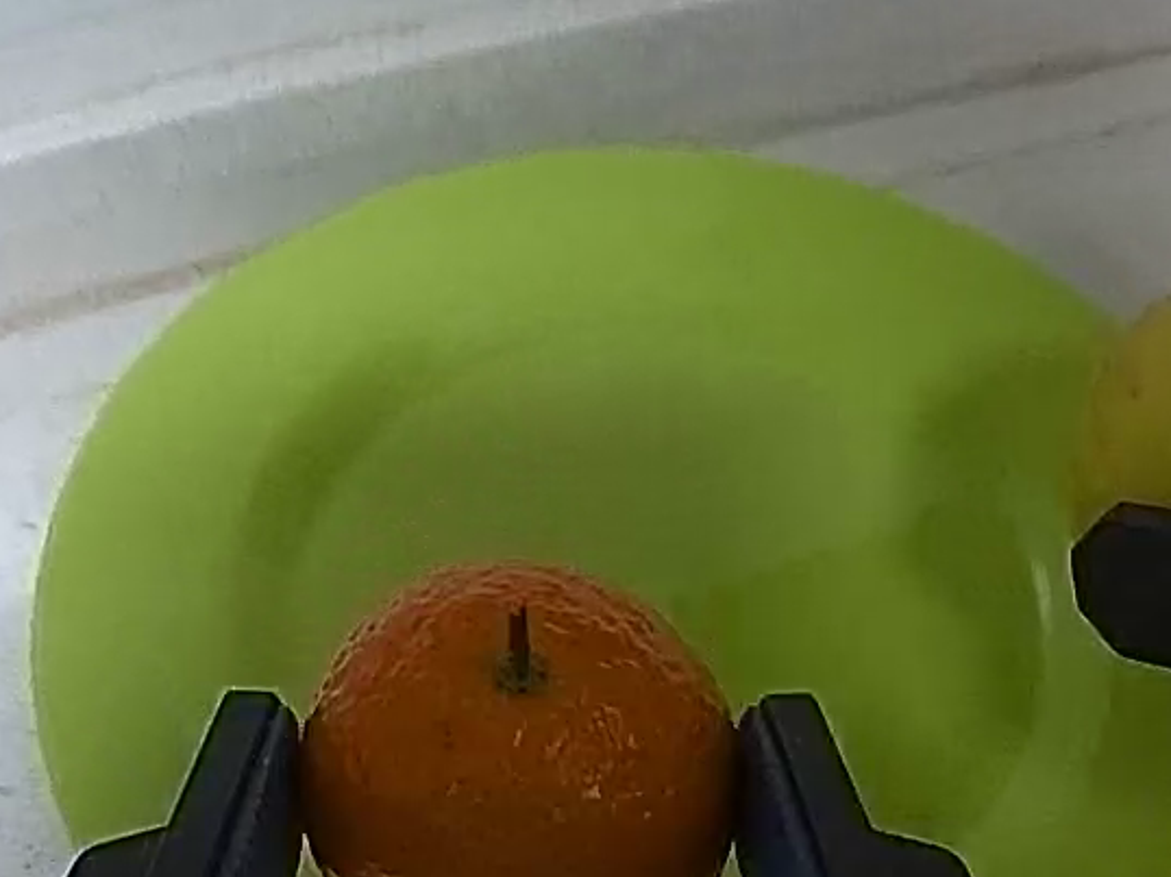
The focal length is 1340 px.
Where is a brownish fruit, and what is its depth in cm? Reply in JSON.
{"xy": [512, 751], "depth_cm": 10.3}
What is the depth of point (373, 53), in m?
0.290
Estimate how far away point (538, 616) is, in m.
0.113
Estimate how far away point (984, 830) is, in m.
0.203
